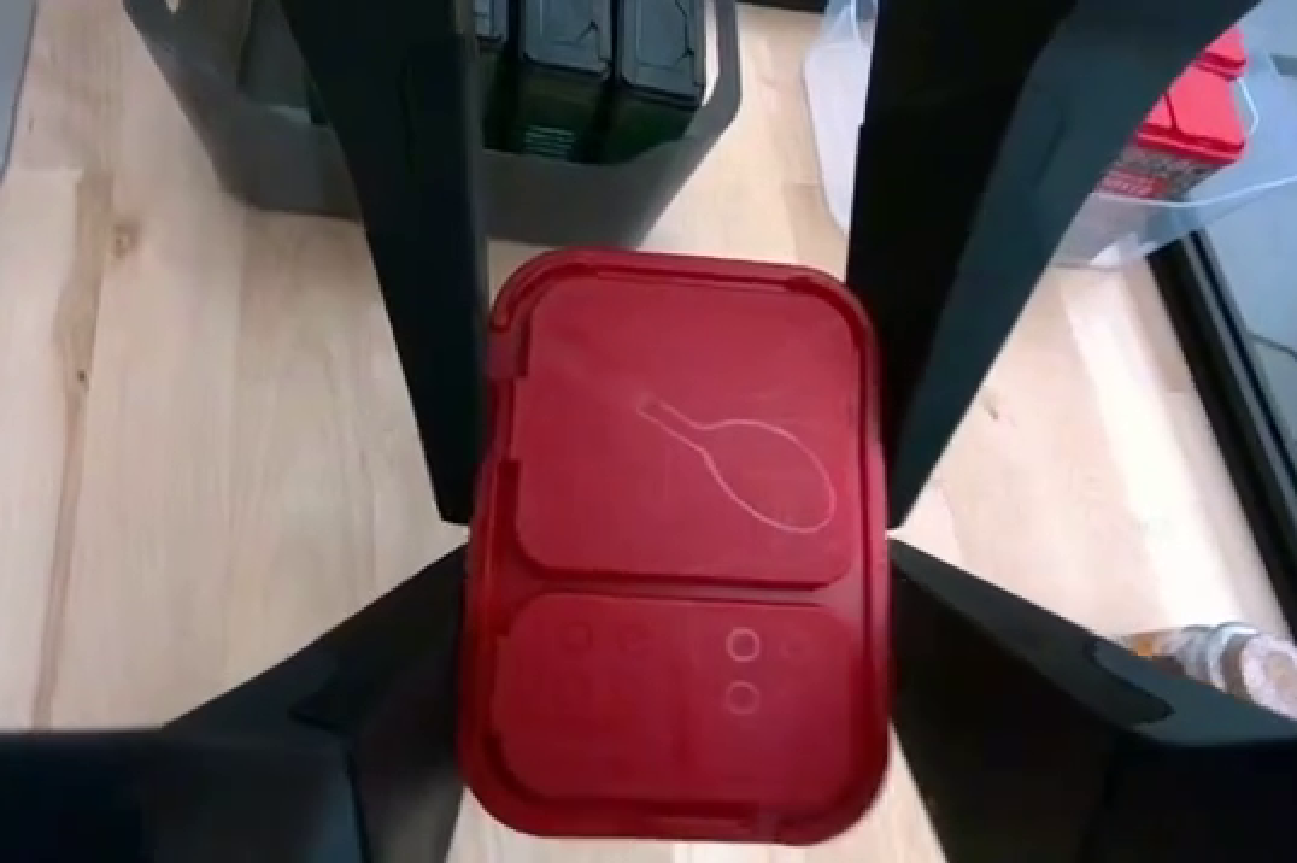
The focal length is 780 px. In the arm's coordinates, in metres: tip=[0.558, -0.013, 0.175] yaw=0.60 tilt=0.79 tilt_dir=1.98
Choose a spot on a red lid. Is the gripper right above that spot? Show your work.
Red lid: at (671, 531)
Where the gripper would land: (676, 570)
Offset right in the image ≈ -0.008 m
Offset up in the image ≈ -0.003 m
Image right, in the arm's axes = (cos(yaw), sin(yaw)) = (cos(0.60), sin(0.60)) = (0.825, 0.565)
Image up, in the arm's axes = (-sin(yaw), cos(yaw)) = (-0.565, 0.825)
Move = offset right × image right + offset up × image up = -0.008 × (0.825, 0.565) + (-0.003) × (-0.565, 0.825) = (-0.005, -0.007) m
Goal = tip + move = (0.558, -0.013) + (-0.005, -0.007) = (0.553, -0.020) m
Distance to move = √((-0.005)² + (-0.007)²) = 0.009 m
Lined up (within 0.02 m)? 0.009 < 0.02, so yes
